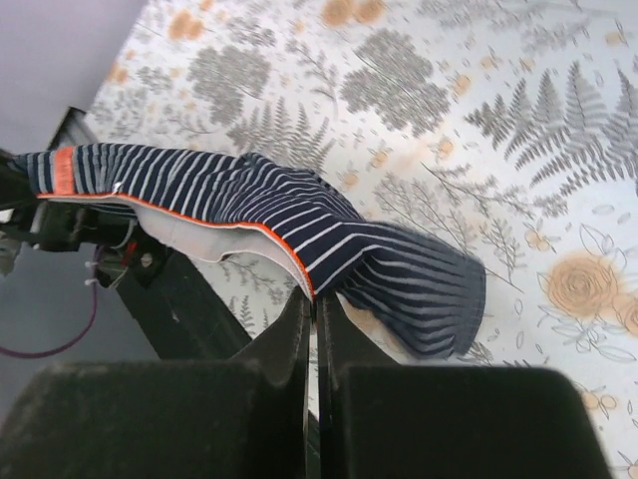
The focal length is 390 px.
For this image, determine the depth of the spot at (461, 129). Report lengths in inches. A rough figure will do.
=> 13 inches
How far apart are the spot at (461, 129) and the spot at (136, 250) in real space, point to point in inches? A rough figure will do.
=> 17 inches
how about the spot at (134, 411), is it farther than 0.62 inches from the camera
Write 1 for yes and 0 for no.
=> 1
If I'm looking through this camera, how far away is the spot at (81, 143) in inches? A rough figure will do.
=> 27 inches
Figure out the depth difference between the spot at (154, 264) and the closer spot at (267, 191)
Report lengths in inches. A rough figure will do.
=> 13 inches
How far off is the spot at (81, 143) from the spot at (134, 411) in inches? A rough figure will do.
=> 31 inches
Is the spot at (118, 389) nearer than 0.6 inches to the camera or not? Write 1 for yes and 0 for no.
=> 0
